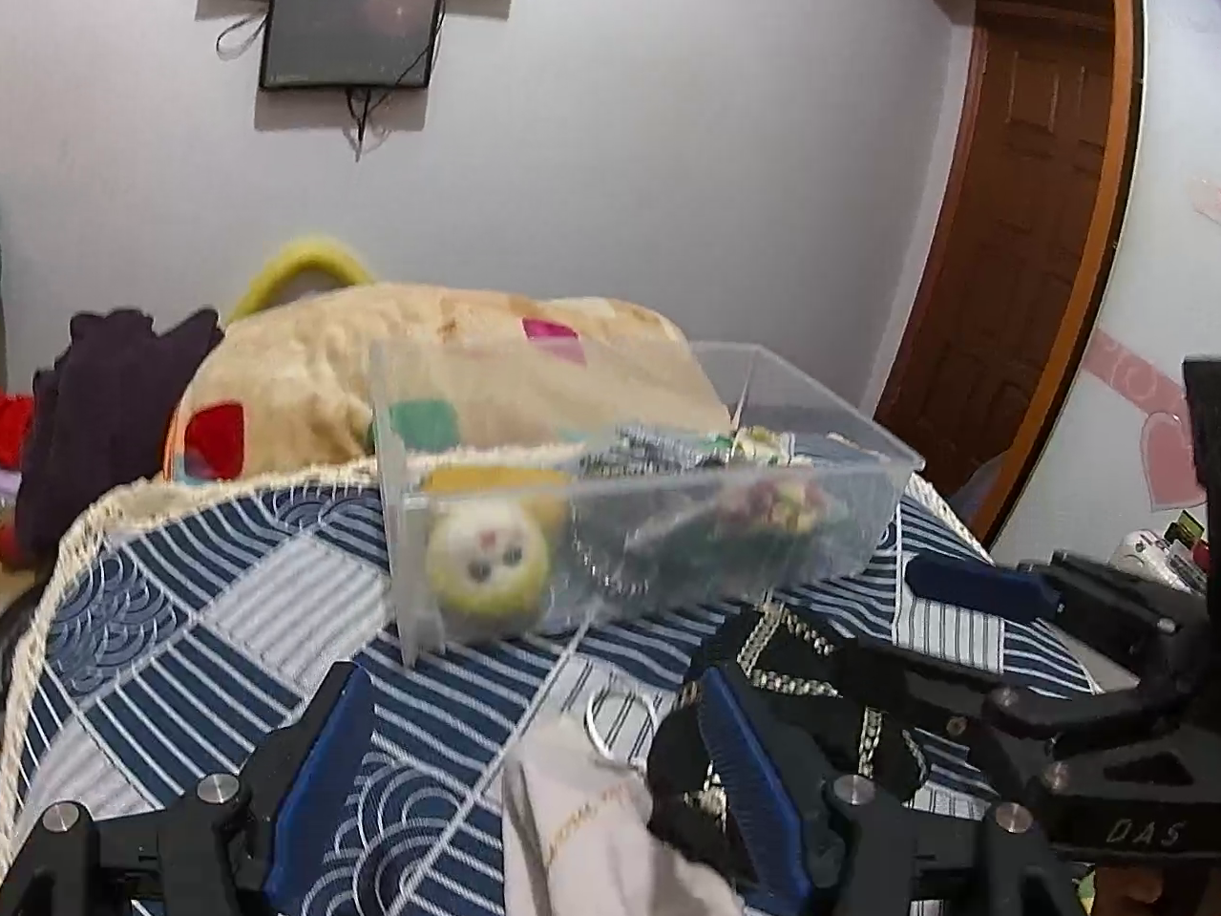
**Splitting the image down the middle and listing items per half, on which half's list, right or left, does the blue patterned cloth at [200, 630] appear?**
left

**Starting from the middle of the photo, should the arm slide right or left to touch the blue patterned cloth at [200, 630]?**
left

